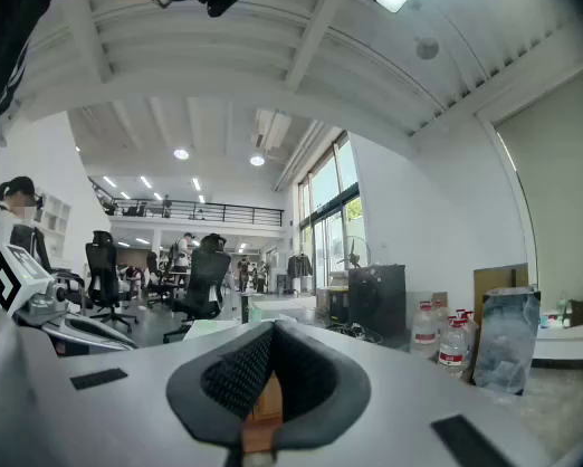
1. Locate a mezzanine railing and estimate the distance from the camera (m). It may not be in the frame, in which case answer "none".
(x=192, y=212), 6.84 m
